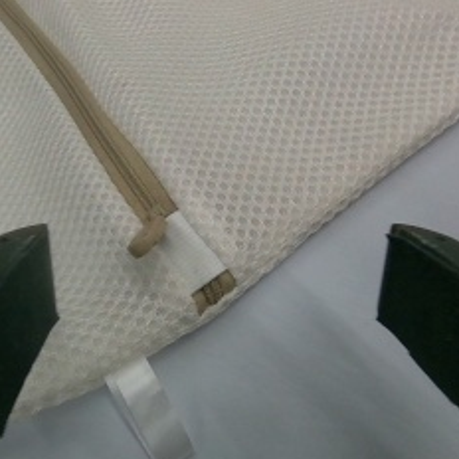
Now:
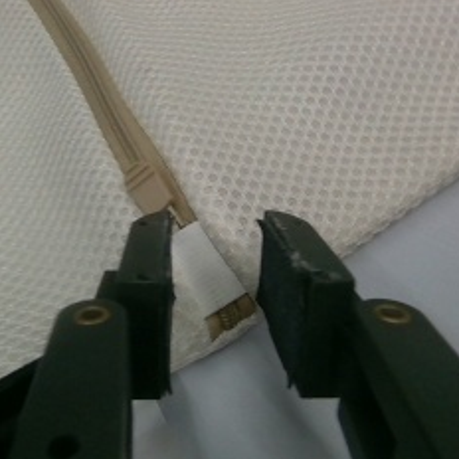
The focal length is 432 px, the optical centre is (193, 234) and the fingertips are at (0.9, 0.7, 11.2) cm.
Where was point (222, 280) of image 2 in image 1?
[204, 259]
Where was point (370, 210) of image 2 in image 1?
[330, 191]
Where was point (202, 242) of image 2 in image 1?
[184, 228]
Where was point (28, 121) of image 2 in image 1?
[17, 137]
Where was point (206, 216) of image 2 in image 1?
[186, 205]
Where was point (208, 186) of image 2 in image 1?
[186, 180]
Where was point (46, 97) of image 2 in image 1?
[32, 114]
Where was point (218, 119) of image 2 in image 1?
[191, 122]
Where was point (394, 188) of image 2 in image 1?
[349, 172]
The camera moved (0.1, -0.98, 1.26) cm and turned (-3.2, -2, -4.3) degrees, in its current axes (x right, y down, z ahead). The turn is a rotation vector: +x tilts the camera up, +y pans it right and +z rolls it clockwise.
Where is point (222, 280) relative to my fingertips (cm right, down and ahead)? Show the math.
Match in image 1: (204, 259)
Lens distortion: small
Without the rotation = (204, 259) rotated by (3.2, 2, 4.3) degrees = (218, 236)
Disparity in y = 236 − 280 = -44 px
Pixels from centre = 236 − 234 = 2 px
Depth = (focal length × move down − pixels from centre × move ahead) / disparity = (432 × (-0.98) − 2 × 1.26) / (-44) = (-423.36 − 2.52) / (-44) = -425.88 / (-44) = 9.7 cm
Right of the camera = (x − centre x) × depth / focal length = (222 − 193) × 9.7 / 432 = 0.7 cm
Down from the camera = (y − centre y) × depth / focal length = (280 − 234) × 9.7 / 432 = 1.0 cm
From the fingertips = (right, down, depth) − fingertips = (0.7, 1.0, 9.7) − (0.9, 0.7, 11.2) = (-0.2, 0.3, -1.5) cm
Between the fingers? yes
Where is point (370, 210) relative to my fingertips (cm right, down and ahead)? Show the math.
Match in image 1: (330, 191)
Lens distortion: small
Without the rotation = (330, 191) rotated by (3.2, 2, 4.3) degrees = (352, 177)
Disparity in y = 177 − 210 = -33 px
Pixels from centre = 177 − 234 = -57 px
Depth = (focal length × move down − pixels from centre × move ahead) / disparity = (432 × (-0.98) − (-57) × 1.26) / (-33) = (-423.36 − (-71.82)) / (-33) = -351.54 / (-33) = 10.7 cm
Right of the camera = (x − centre x) × depth / focal length = (370 − 193) × 10.7 / 432 = 4.4 cm
Down from the camera = (y − centre y) × depth / focal length = (210 − 234) × 10.7 / 432 = -0.6 cm
From the fingertips = (right, down, depth) − fingertips = (4.4, -0.6, 10.7) − (0.9, 0.7, 11.2) = (3.5, -1.3, -0.5) cm
Between the fingers? maybe
